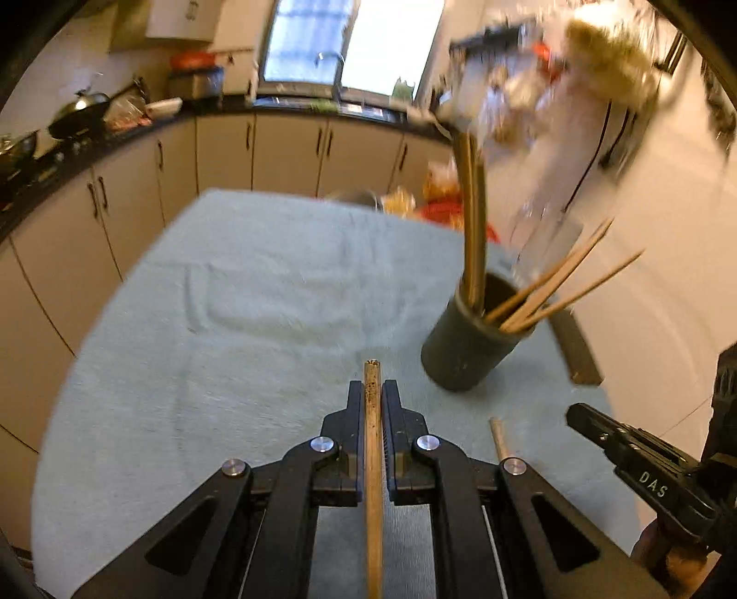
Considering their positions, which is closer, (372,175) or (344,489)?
(344,489)

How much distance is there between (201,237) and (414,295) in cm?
30.8

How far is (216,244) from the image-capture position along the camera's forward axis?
13.35 inches

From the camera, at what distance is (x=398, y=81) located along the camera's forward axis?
1.32 m

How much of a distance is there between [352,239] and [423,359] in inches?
8.68

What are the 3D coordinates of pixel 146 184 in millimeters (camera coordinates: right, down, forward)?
(-923, -545, 805)

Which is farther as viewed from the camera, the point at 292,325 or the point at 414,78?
the point at 414,78

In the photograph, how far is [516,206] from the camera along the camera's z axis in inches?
31.10

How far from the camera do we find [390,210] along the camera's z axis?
0.78m

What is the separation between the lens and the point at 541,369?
0.32 metres

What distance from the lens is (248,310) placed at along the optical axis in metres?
0.28

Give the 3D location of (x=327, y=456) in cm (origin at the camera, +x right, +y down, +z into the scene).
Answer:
(-1.2, 4.0, 7.2)

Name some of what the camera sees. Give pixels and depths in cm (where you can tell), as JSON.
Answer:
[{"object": "stick", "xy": [373, 461]}, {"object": "tabletop", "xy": [231, 323], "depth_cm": 26.2}]

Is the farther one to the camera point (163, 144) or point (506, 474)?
point (163, 144)

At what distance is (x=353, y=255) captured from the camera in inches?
15.20

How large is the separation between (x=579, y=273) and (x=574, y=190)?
0.21 metres

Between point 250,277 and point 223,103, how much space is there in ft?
4.98

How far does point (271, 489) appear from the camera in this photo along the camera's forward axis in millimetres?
63
